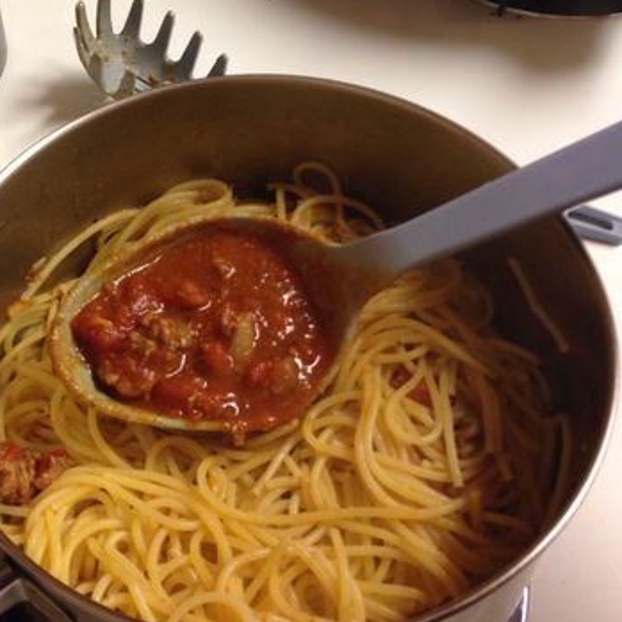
**Question:** Range to the slotted spaghetti fork at x=134, y=54? In cm, please.
**Answer:** 75.2 cm

